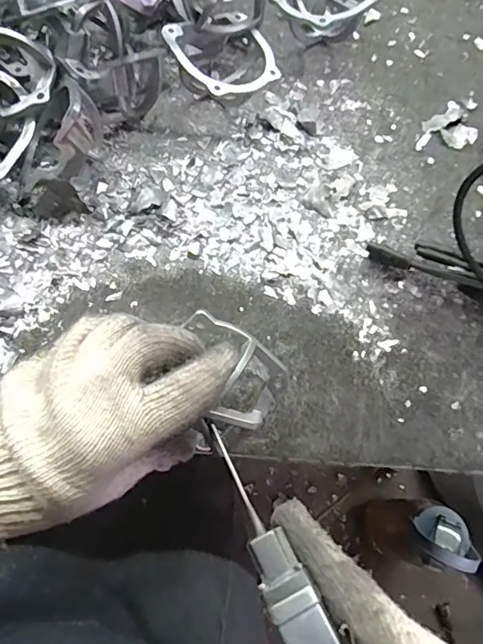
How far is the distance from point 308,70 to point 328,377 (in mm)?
290

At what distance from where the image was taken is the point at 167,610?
400 mm

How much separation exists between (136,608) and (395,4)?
0.607 metres

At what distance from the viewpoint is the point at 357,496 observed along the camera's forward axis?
1.069m

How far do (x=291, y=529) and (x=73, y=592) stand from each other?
25.3 cm

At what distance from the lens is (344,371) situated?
0.363m

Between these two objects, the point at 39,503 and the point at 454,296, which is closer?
the point at 39,503

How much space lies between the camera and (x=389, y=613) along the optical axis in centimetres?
22.3

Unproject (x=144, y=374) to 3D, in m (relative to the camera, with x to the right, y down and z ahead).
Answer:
(-0.052, 0.028, 0.263)

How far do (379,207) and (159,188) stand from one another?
182 millimetres

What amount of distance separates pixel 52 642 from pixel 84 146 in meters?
0.359

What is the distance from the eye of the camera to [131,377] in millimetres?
259

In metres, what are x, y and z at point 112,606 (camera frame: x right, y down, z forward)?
(-0.107, 0.236, 0.400)

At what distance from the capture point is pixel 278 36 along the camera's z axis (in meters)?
0.475

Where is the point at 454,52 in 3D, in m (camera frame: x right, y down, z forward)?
(0.201, -0.254, 0.477)

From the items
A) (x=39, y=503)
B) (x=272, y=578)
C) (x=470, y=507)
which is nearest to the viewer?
(x=272, y=578)

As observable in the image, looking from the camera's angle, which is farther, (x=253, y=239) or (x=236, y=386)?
(x=253, y=239)

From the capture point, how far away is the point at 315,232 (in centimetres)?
40.0

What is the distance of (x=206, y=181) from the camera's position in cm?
41.2

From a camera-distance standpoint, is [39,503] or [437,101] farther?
[437,101]

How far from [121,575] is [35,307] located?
24.7 centimetres

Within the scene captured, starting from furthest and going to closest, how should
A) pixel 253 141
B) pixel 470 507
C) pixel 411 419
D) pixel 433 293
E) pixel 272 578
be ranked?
1. pixel 470 507
2. pixel 253 141
3. pixel 433 293
4. pixel 411 419
5. pixel 272 578

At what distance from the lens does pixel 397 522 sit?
3.122 feet
